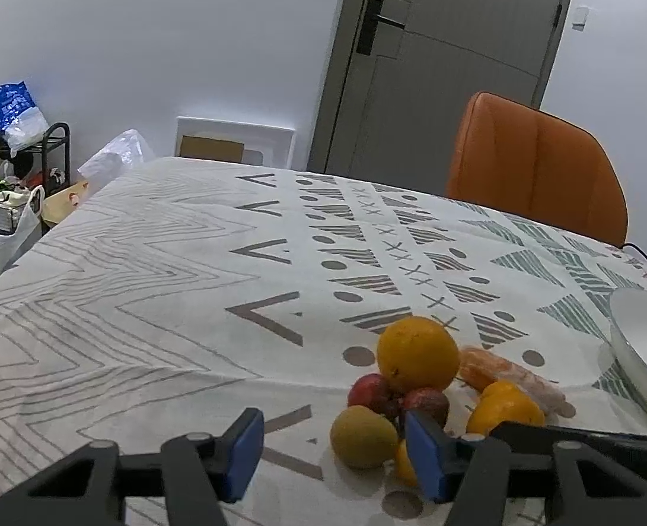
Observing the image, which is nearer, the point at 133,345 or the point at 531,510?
the point at 531,510

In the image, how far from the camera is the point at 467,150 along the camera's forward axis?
70.4 cm

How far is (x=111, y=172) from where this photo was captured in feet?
4.604

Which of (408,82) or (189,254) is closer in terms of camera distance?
(189,254)

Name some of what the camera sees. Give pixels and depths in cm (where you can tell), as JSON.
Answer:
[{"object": "greenish-yellow fruit", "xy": [363, 436], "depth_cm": 16.7}, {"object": "peeled citrus", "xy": [516, 378]}, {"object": "orange chair", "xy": [537, 166], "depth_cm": 81.5}, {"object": "rack", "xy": [53, 143], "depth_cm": 145.0}]

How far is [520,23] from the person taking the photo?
146.6 centimetres

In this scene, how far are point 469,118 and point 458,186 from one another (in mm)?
138

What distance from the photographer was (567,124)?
0.831m

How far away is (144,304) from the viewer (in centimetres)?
23.4

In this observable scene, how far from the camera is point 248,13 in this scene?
1.423 meters

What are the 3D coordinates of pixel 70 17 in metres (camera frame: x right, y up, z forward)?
(-0.984, 0.990, 1.322)

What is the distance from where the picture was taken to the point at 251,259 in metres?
0.304

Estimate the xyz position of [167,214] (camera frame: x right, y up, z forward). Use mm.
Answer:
(-130, 43, 353)

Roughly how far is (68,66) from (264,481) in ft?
5.994

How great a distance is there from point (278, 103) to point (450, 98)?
66.4 centimetres

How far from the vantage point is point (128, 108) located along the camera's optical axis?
1.532 metres

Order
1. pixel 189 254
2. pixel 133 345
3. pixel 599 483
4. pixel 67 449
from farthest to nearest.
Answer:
pixel 189 254, pixel 133 345, pixel 67 449, pixel 599 483

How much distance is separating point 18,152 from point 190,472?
5.848ft
